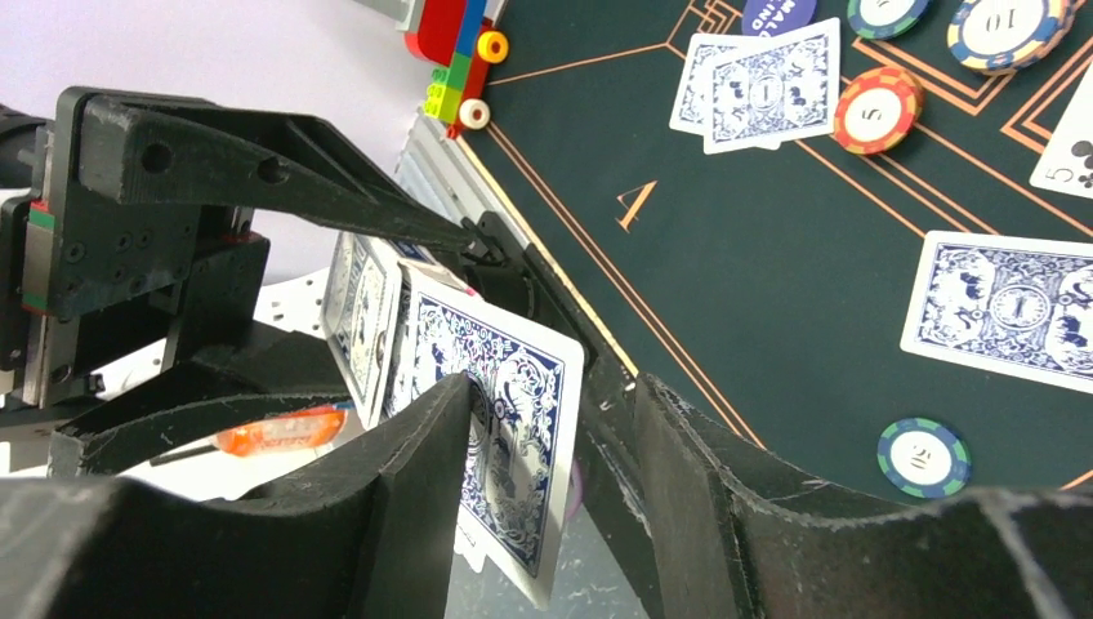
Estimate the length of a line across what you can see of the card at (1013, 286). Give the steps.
Actual size: about 6.3 cm
Opposite edges: (995, 372), (1024, 238)
Size in pixels = sqrt((1024 - 995)^2 + (372 - 238)^2) = 137 px
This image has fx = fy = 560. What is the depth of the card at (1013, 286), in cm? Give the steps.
Distance = focal length * actual size / size in pixels = 560 * 6.3 / 137 = 25.8 cm
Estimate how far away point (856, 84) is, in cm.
29.3
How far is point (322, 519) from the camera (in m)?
0.056
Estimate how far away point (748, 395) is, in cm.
35.7
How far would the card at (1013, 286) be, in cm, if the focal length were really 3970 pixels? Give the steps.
Distance = focal length * actual size / size in pixels = 3970 * 6.3 / 137 = 182.6 cm
